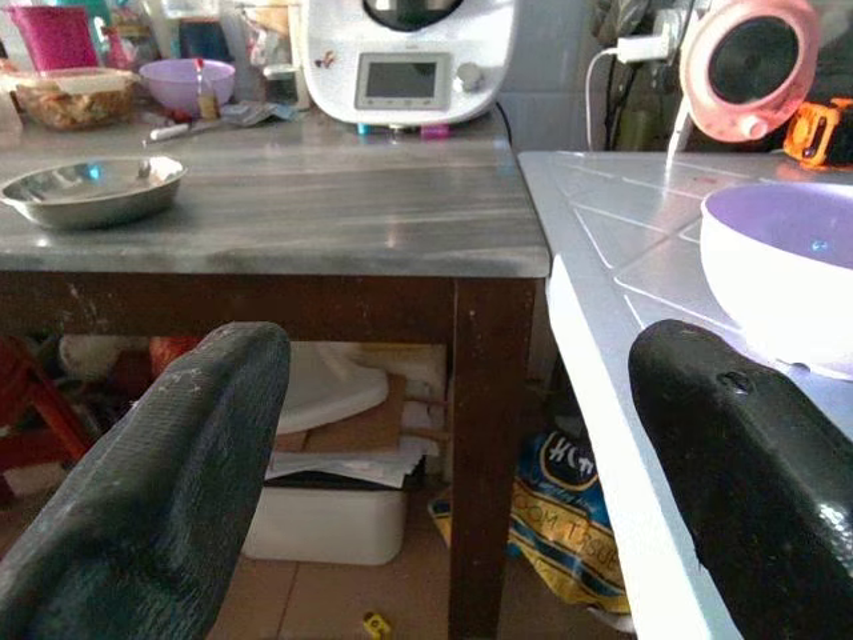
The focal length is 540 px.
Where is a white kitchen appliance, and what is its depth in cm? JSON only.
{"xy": [404, 63], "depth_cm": 72.7}
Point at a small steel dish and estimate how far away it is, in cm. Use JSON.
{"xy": [93, 199], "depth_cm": 41.3}
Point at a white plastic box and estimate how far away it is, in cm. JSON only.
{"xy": [339, 539], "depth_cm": 92.6}
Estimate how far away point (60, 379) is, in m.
1.064
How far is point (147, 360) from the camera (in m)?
1.093
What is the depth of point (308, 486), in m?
0.853
